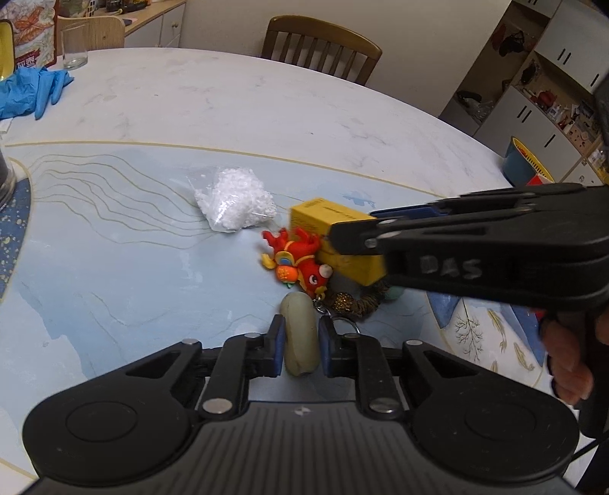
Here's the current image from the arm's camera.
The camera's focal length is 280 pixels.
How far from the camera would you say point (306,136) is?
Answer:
approximately 12.6 inches
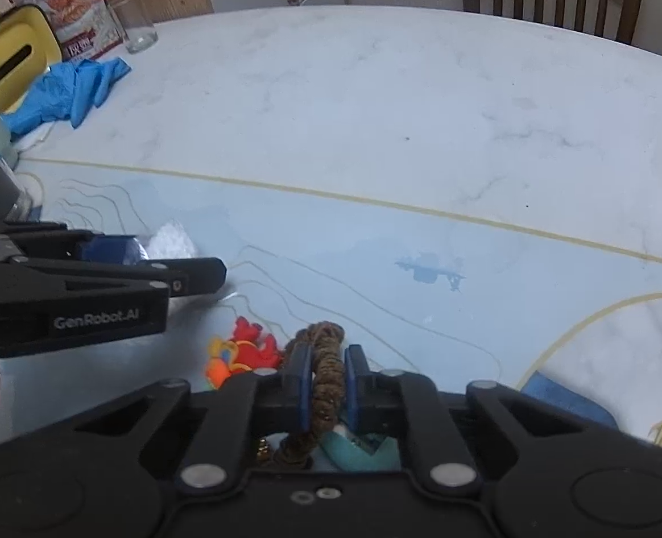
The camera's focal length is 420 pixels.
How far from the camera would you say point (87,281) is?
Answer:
approximately 5.4 inches
